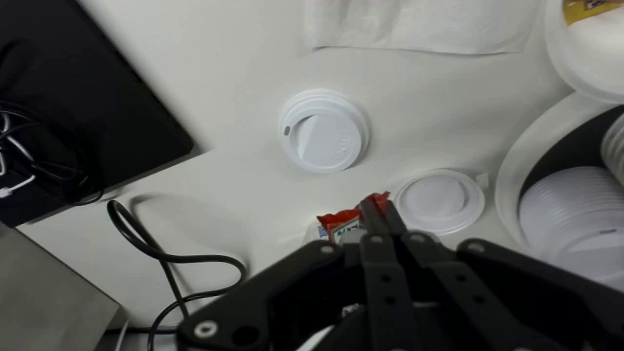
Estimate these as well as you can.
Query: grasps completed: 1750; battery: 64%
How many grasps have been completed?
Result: 1750 grasps
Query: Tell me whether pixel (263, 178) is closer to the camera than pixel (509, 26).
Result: No
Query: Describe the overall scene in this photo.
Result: A black gripper reaches in from the bottom over a white tabletop, close to a small red packet. White plastic lids lie on the table, with more stacked in a round container on the right and a white napkin at the top. On the left are a flat black surface and some loose black cable.
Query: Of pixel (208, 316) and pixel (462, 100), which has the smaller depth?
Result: pixel (208, 316)
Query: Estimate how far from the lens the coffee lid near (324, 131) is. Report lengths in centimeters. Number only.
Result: 33.5
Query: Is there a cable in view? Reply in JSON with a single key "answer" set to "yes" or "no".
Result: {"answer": "yes"}
